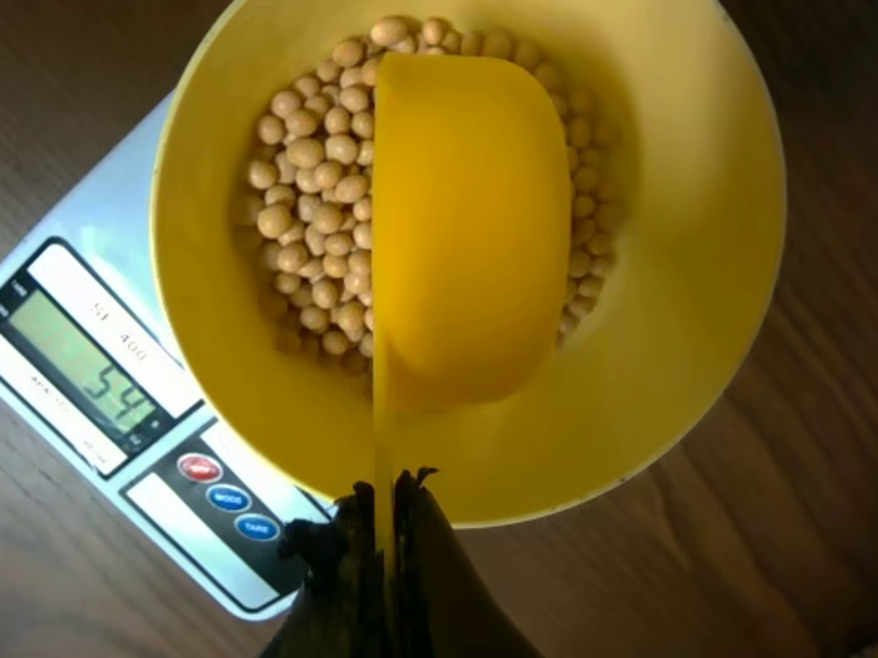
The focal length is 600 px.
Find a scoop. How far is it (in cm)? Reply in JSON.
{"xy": [471, 258], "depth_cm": 8.5}
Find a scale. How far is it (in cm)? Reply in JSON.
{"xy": [59, 335], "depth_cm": 18.5}
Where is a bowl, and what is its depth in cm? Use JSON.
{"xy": [527, 454], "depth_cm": 14.0}
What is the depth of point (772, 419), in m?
0.209
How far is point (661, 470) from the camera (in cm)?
21.5
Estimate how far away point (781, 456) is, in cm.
21.3
